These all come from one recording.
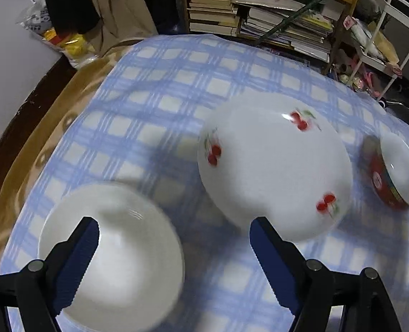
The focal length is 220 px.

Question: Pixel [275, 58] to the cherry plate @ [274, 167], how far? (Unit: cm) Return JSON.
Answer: {"answer_cm": 21.0}

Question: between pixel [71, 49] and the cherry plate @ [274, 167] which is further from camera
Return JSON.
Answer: {"answer": "pixel [71, 49]"}

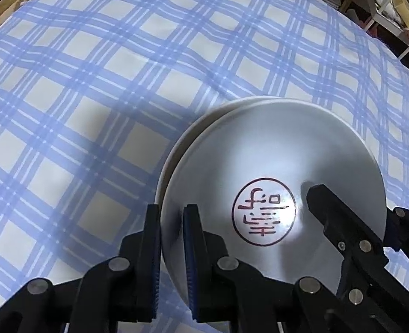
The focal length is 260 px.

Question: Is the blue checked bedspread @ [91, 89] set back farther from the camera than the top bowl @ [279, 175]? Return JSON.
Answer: {"answer": true}

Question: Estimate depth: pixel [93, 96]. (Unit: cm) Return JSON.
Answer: {"answer_cm": 19.2}

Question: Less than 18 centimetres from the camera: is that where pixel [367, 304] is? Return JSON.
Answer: {"answer": true}

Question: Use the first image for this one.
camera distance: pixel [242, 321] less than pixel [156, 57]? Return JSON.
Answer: {"answer": true}

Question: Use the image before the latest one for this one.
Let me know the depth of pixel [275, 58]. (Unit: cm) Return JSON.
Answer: {"answer_cm": 34.0}

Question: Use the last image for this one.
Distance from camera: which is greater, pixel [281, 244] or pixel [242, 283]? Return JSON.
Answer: {"answer": "pixel [281, 244]"}

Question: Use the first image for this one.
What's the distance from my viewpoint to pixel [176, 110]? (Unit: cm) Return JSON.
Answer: {"answer_cm": 28.0}

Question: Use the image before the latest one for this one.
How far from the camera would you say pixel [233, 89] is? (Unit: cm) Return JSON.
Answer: {"answer_cm": 29.9}

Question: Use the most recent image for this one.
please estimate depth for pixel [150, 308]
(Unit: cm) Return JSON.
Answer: {"answer_cm": 6.7}

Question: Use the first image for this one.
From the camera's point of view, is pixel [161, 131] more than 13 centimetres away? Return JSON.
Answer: {"answer": true}

